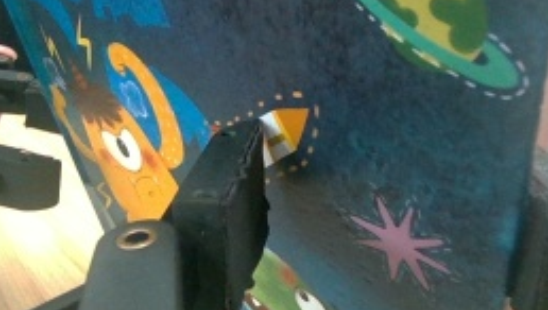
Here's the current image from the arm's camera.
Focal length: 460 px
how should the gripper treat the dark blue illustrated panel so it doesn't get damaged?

grip gently, avoid scraping the surface

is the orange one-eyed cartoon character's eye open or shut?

Its eye is open.

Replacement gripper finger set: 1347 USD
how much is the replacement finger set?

1347 USD

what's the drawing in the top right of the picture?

a green ringed planet

Quick one: depth of the book seen at 387,35 (cm)? A rough figure will do.

6 cm

